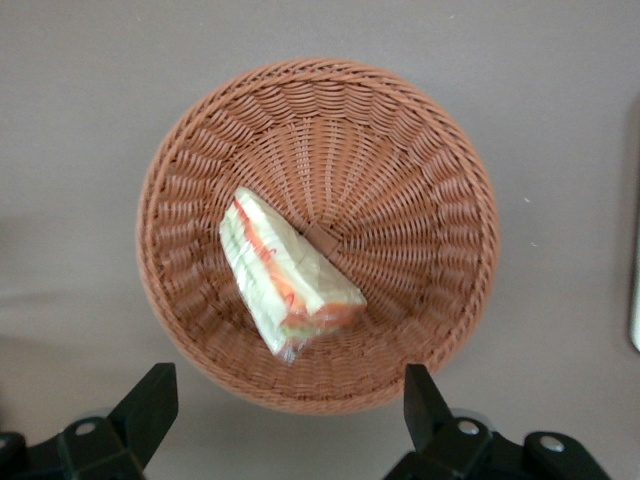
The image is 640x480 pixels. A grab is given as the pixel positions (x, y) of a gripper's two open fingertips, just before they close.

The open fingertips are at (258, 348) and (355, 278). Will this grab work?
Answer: Yes

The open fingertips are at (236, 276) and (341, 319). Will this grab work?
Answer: No

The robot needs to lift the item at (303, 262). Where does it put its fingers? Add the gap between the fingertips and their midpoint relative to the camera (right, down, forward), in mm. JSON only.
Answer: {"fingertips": [[248, 332], [331, 261]], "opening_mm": 80, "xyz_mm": [-24, 37, 273]}

